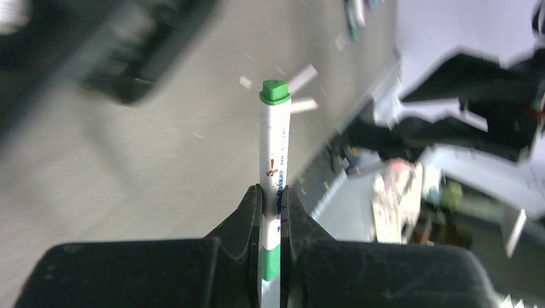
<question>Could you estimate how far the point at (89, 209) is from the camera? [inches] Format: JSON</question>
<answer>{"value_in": 8.7}</answer>
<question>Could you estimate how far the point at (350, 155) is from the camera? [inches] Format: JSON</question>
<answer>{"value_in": 23.6}</answer>
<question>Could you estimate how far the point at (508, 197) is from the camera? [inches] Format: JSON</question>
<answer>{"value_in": 18.4}</answer>
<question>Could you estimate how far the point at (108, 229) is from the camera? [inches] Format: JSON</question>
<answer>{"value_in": 9.3}</answer>
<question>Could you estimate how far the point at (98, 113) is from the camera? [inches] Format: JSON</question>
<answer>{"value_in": 8.3}</answer>
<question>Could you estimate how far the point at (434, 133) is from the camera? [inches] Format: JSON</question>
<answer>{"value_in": 13.8}</answer>
